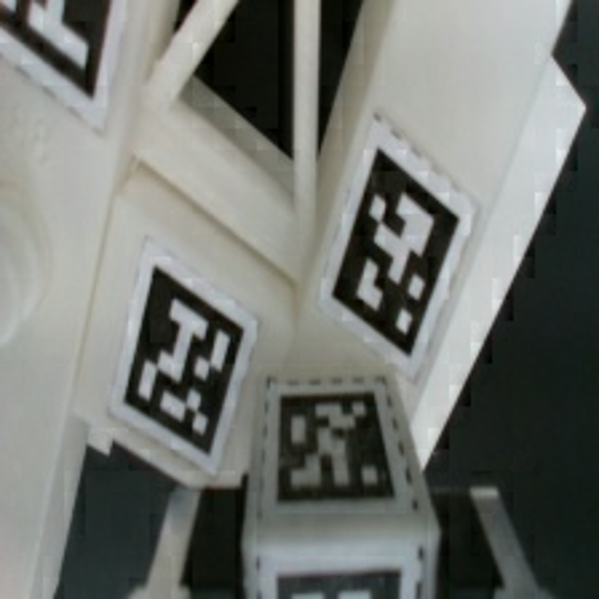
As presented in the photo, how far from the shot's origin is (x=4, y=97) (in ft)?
0.264

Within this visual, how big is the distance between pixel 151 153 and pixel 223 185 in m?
0.015

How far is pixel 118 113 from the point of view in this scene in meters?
0.083

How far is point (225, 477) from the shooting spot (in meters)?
0.100

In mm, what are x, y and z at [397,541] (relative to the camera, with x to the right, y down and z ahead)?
(14, 20, 61)

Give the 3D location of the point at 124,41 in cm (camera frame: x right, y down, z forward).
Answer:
(-3.4, -2.7, 8.0)

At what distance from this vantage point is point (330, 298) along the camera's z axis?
93 mm

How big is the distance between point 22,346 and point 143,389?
0.085 feet

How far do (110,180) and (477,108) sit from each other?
0.248 ft

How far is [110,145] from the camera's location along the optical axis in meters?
0.084

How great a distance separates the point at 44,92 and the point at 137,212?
0.021 metres

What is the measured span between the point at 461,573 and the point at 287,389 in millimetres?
36

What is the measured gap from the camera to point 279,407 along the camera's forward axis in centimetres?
7.9

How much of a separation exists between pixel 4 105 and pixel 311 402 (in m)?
0.067

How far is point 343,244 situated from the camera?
0.091 metres

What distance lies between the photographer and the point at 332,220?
0.090 meters

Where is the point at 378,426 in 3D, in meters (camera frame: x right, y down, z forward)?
(0.013, 0.013, 0.075)

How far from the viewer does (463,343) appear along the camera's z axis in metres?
0.180
